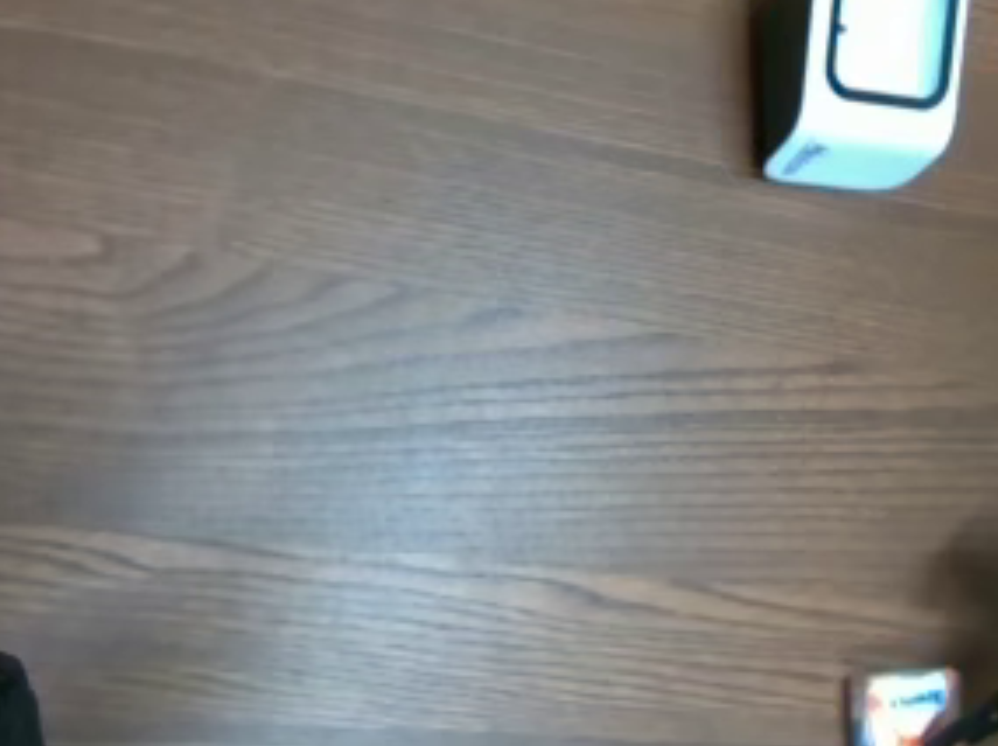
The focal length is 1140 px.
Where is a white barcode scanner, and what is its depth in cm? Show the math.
Pixel: (863, 15)
Edges: (758, 49), (961, 49)
Size in the image = 961 - 758 = 203 px
True size ≈ 10.3 cm
Distance from the camera = focal length * true size / size in the image = 1140 * 10.3 / 203 = 57.8 cm
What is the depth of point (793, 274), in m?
0.603
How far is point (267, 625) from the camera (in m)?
0.473
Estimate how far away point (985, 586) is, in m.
0.608
